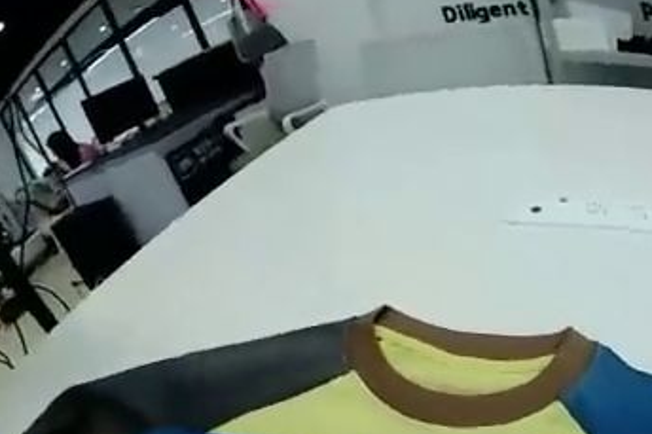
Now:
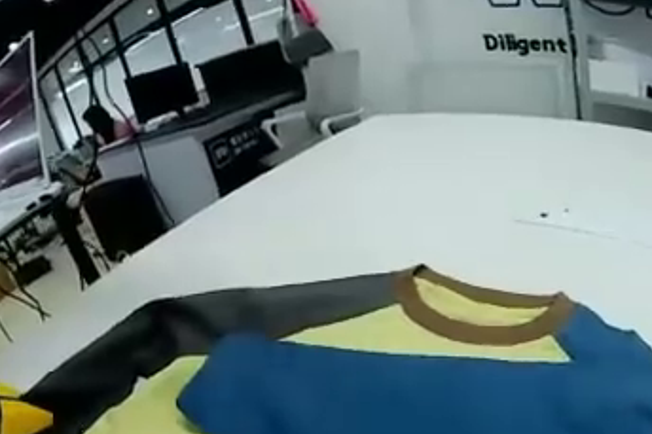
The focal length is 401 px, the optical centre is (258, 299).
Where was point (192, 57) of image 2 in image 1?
[149, 70]
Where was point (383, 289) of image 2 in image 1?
[339, 347]
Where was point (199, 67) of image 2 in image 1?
[158, 78]
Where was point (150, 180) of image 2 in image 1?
[120, 201]
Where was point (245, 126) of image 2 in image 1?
[207, 133]
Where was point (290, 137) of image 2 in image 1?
[255, 138]
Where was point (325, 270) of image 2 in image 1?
[271, 320]
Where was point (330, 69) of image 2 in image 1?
[286, 63]
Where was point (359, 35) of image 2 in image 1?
[312, 24]
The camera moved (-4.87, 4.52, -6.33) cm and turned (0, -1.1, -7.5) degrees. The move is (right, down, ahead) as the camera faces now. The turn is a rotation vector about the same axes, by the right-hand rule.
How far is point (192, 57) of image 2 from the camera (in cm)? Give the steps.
Match in image 1: (149, 70)
Lens distortion: too large to triangulate
Estimated depth ≈ 364.4 cm
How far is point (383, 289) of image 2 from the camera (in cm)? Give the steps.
Match in image 1: (339, 347)
Lens distortion: small
With the camera's turn undone = (339, 347) rotated by (0, 1.1, 7.5) degrees = (340, 358)
Parallax in y = 358 − 289 = 69 px
Pixels from centre = 358 − 299 = 59 px
Depth = (focal length × move down − pixels from centre × move ahead) ÷ parallax = (401 × 4.52 − 59 × (-6.33)) ÷ 69 = (1812.52 − (-373.47)) ÷ 69 = 2185.99 ÷ 69 = 31.7 cm
